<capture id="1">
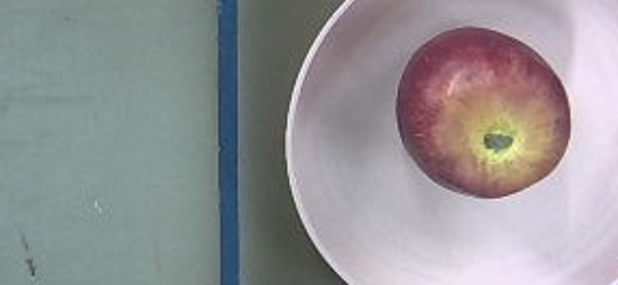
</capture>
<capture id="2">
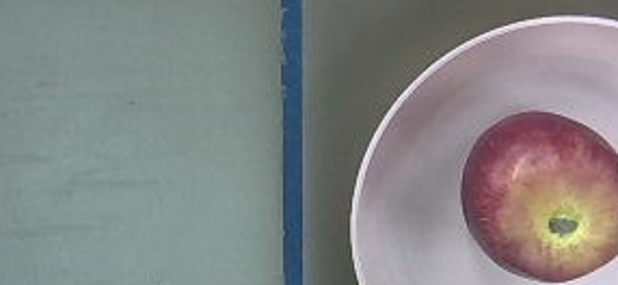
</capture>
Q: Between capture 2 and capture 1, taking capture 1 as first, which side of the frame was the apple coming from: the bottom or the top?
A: the top
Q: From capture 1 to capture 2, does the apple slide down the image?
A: yes
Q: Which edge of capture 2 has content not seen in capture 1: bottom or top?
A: top
